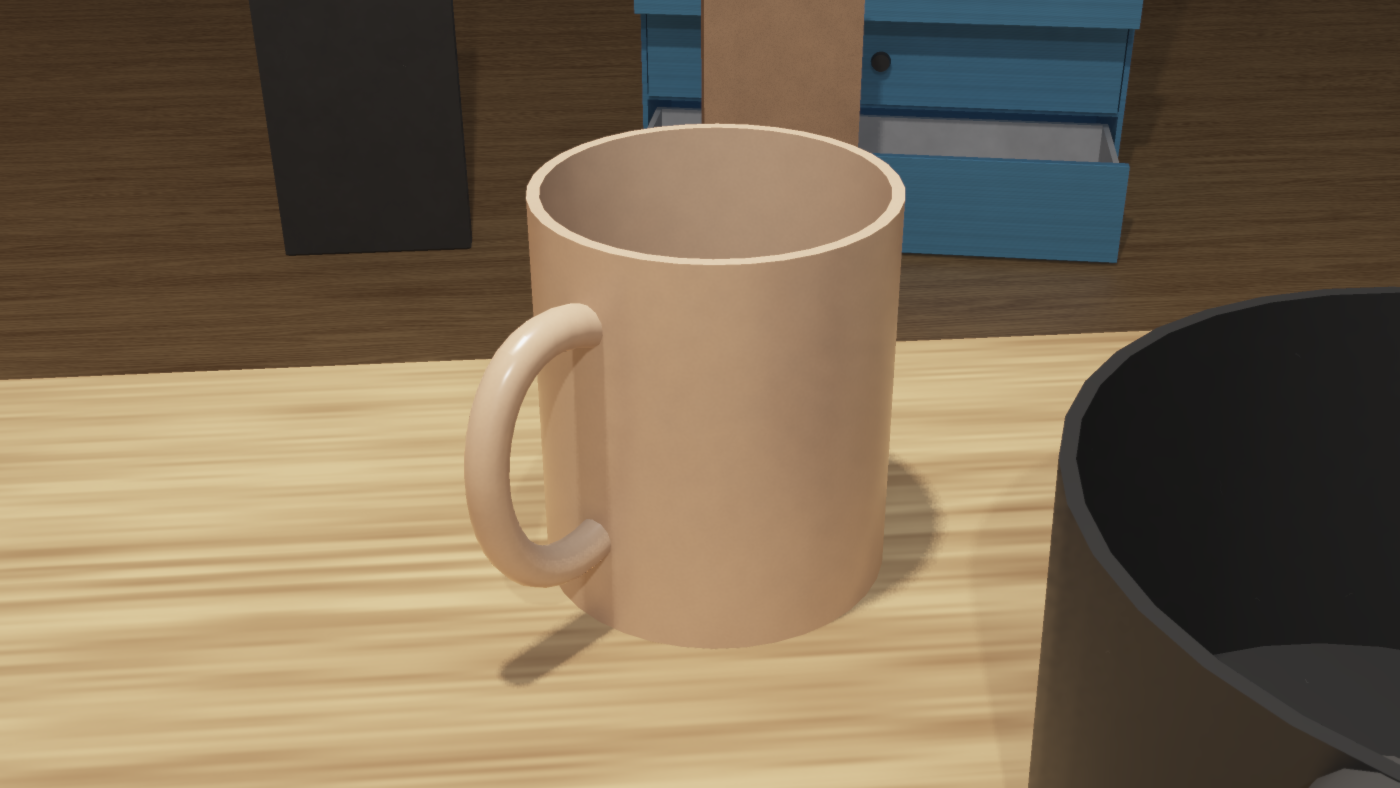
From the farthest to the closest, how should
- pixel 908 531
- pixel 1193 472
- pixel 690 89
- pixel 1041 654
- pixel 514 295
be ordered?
pixel 690 89 > pixel 514 295 > pixel 908 531 > pixel 1193 472 > pixel 1041 654

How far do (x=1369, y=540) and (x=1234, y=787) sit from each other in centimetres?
15.5

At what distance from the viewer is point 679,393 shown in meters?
0.344

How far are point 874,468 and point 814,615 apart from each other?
3.9 centimetres

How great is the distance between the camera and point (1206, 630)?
36.3cm

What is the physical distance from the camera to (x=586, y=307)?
1.126 feet

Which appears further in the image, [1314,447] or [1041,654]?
[1314,447]

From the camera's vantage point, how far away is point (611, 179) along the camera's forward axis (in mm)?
400

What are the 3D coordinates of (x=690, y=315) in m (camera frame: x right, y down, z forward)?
(-0.002, -0.017, 0.334)

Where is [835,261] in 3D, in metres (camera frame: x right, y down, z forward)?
(0.029, -0.029, 0.336)

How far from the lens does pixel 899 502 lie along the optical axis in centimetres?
43.3

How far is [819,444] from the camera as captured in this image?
1.172 ft

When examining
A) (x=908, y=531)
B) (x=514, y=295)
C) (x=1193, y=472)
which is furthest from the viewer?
(x=514, y=295)

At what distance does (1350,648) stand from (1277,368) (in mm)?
81

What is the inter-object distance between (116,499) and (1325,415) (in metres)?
0.316

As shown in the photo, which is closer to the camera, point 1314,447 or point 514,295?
point 1314,447

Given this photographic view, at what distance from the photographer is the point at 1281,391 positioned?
33.7 centimetres

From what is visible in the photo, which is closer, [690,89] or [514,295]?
[514,295]

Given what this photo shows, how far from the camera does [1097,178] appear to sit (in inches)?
79.12

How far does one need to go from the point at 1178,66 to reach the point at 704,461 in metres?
2.700

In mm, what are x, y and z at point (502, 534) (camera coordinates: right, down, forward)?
(-43, 31, 341)

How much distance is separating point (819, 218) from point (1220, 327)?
0.116m

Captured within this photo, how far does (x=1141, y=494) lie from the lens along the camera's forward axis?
1.080 feet
